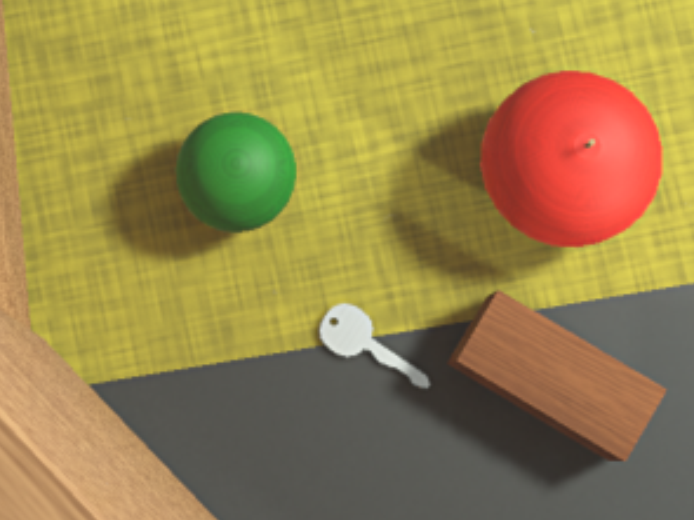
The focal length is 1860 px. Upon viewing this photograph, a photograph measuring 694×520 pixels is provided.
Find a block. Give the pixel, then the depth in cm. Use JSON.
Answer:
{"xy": [556, 377], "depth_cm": 83.3}

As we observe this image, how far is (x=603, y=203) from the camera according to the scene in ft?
2.659

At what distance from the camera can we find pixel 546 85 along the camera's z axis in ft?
2.692

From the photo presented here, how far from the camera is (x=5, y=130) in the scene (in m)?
0.819

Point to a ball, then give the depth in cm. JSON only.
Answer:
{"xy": [236, 172], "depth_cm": 81.1}

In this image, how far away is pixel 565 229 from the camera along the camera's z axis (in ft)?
2.687

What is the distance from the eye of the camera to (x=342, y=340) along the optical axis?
33.78 inches

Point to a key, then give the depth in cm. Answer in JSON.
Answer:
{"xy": [361, 337], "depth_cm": 85.9}

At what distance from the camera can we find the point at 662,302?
874mm
